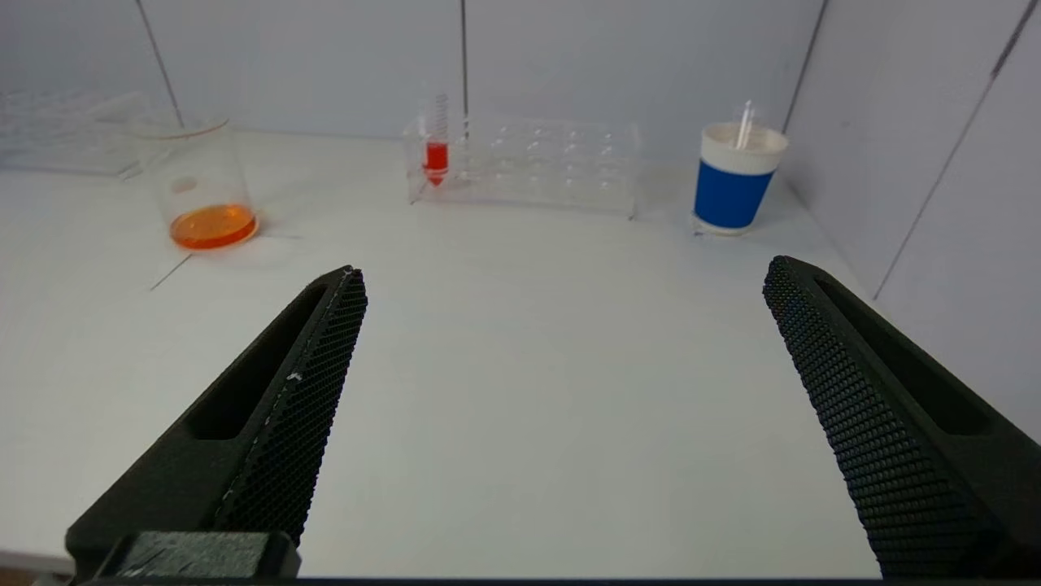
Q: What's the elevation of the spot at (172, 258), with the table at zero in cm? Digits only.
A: 0.0
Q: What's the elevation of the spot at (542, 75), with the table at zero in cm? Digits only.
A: 8.8
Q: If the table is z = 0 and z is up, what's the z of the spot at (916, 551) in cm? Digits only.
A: 18.5
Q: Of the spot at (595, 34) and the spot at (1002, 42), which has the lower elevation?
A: spot at (595, 34)
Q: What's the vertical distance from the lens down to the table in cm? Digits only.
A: 25.8
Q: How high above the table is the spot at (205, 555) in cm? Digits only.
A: 19.7
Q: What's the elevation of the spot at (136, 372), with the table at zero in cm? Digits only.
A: 0.0
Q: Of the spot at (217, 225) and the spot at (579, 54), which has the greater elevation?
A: spot at (579, 54)
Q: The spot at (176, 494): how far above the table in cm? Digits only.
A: 19.5
